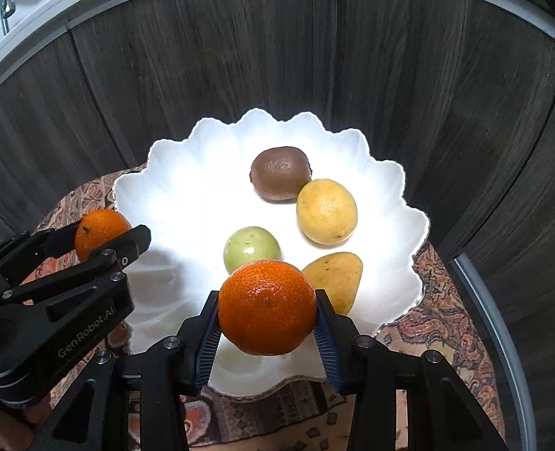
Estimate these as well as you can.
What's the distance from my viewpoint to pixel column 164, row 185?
240 mm
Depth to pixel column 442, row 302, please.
186 mm
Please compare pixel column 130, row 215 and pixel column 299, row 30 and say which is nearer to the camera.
Pixel column 130, row 215
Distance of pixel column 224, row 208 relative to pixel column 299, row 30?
346 mm
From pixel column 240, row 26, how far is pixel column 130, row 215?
332 mm
